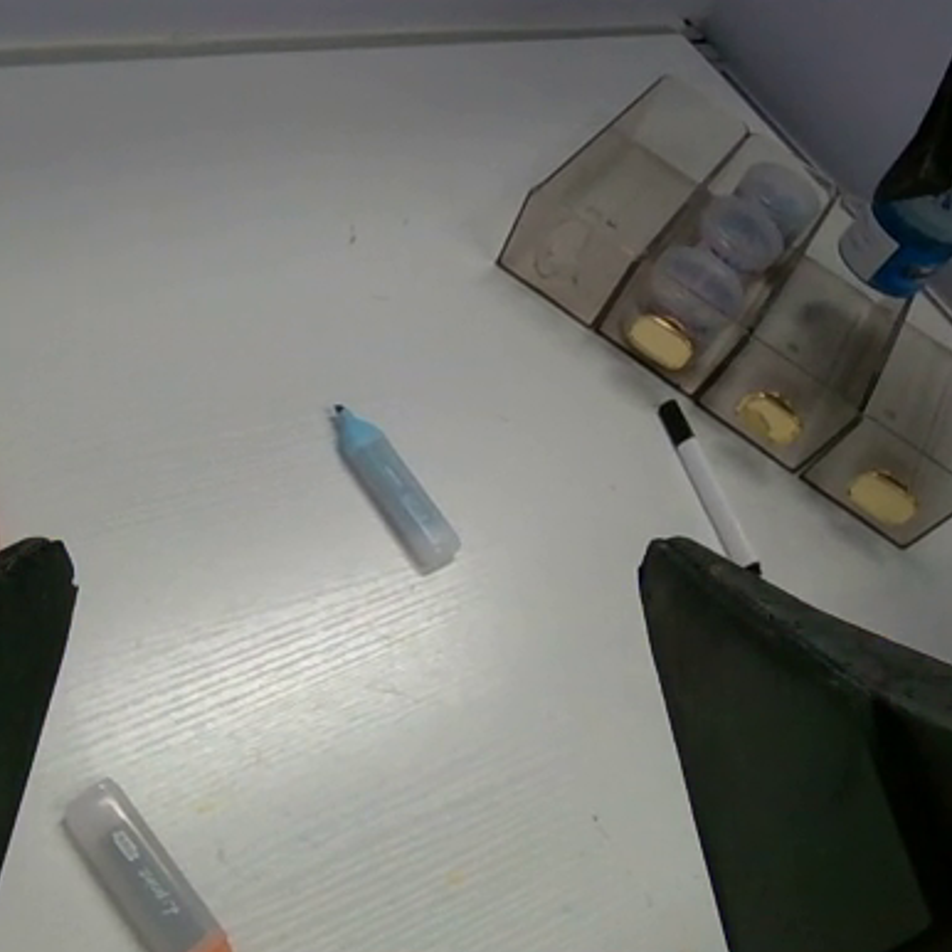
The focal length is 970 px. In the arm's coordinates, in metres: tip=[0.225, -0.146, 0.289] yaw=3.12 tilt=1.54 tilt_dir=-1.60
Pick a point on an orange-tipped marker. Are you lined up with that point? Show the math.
Orange-tipped marker: at (168, 916)
Where the gripper would land if lowered vertically: (185, 920)
Offset right in the image: about -0.006 m
Offset up in the image: about 0.001 m
Image right, in the arm's axes = (cos(yaw), sin(yaw)) = (cos(3.12), sin(3.12)) = (-1.000, 0.022)
Image up, in the arm's axes = (-sin(yaw), cos(yaw)) = (-0.022, -1.000)
Move = offset right * image right + offset up * image up = -0.006 * (-1.000, 0.022) + 0.001 * (-0.022, -1.000) = (0.006, -0.001) m
Target = tip + move = (0.225, -0.146) + (0.006, -0.001) = (0.231, -0.147) m
Length of the move = sqrt(0.006^2 + (-0.001)^2) = 0.006 m
Lined up (within 0.02 m)? 0.006 < 0.02, so yes
